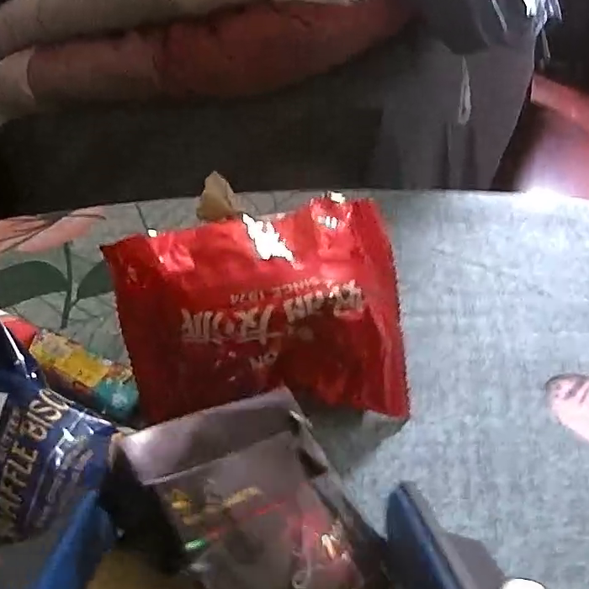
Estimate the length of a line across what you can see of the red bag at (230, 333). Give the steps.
Actual span ≈ 9.9 cm
Endpoints: (130, 354), (397, 300)
Span in the image = √((397 − 130)² + (354 − 300)²) = 272 px
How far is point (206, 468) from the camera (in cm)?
11.5
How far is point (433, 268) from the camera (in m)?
0.239
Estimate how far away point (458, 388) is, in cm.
18.7
